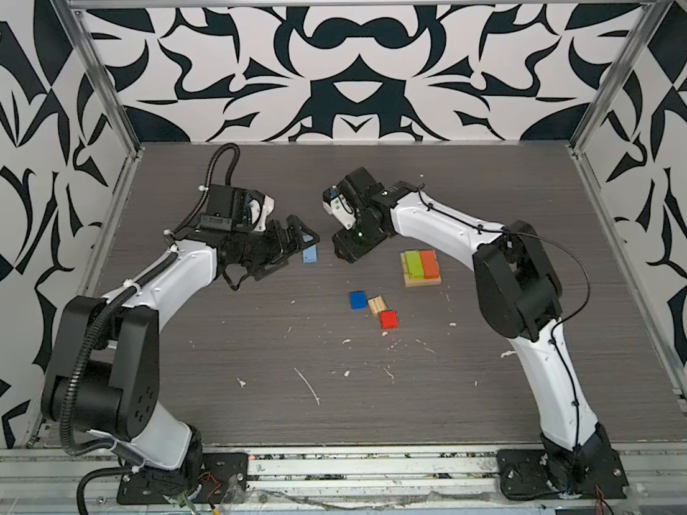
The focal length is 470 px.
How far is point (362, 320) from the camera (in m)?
0.931
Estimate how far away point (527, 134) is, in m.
1.274
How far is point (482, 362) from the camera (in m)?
0.874
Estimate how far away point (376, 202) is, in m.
0.752
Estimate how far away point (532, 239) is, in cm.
60.1
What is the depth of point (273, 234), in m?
0.810
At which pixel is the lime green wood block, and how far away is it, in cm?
(413, 257), 99.2 cm
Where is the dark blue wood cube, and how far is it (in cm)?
(359, 300), 94.3 cm
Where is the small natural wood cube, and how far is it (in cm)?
(377, 304), 93.5 cm
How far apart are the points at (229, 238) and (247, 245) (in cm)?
7.7
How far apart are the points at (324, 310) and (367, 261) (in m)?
0.143
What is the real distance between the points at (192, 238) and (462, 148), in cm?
81.0
